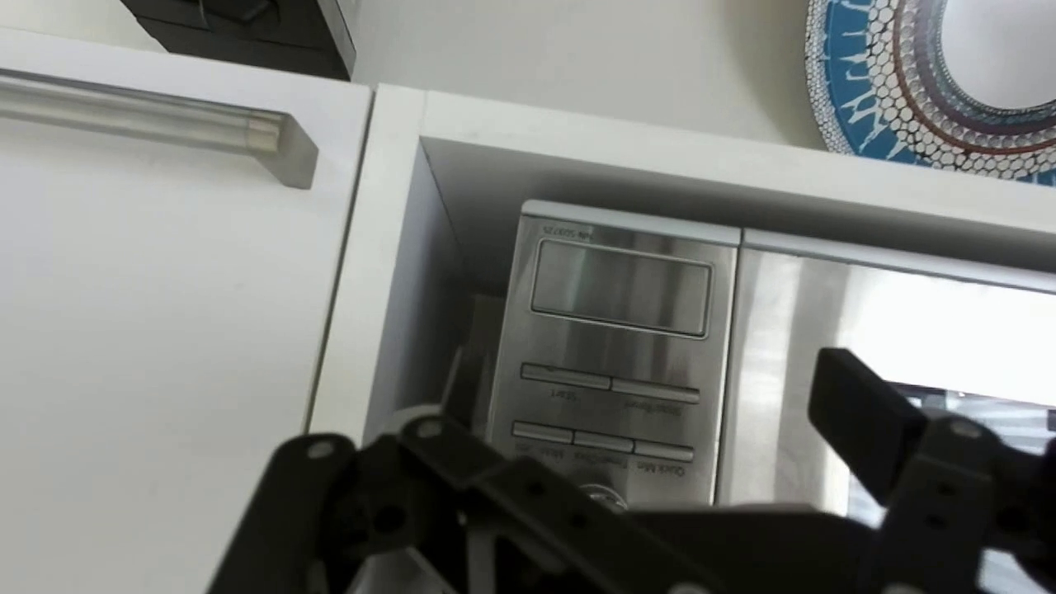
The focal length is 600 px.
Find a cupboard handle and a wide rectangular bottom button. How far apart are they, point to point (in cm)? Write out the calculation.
Cupboard handle: at (177, 120), depth ~ 19.3 cm
Wide rectangular bottom button: at (647, 448), depth ~ 22.5 cm
Gap across the image ~ 19.2 cm
Depth gap = 22.5 - 19.3 = 3.2 cm
Total distance = sqrt(gap across the image**2 + depth gap**2) = sqrt(19.2**2 + 3.2**2) = 19.5 cm
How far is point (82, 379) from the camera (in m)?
0.212
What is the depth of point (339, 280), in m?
0.221
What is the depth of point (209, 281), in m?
0.219
